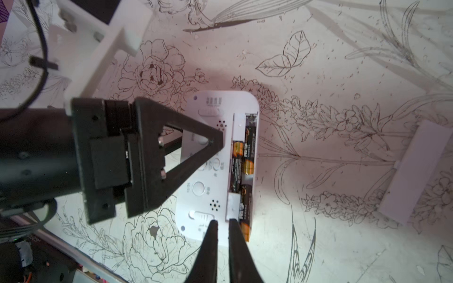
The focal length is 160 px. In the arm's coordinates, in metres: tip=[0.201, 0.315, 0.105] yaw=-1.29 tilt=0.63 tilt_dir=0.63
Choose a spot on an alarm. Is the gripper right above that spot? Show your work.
Alarm: at (216, 176)
Where the gripper would land: (237, 205)
Offset right in the picture ≈ -0.020 m
Offset up in the picture ≈ 0.025 m
Picture right, in the arm's axes = (cos(yaw), sin(yaw)) = (cos(-1.29), sin(-1.29)) = (0.277, -0.961)
Picture up, in the arm's axes = (-sin(yaw), cos(yaw)) = (0.961, 0.277)
Move = offset right × picture right + offset up × picture up = -0.020 × (0.277, -0.961) + 0.025 × (0.961, 0.277) = (0.018, 0.026) m
New position = tip + move = (0.201, 0.315) + (0.018, 0.026) = (0.219, 0.341) m
Distance to move = √(0.018² + 0.026²) = 0.032 m
Lined up (within 0.02 m)? 0.032 ≥ 0.02, so no
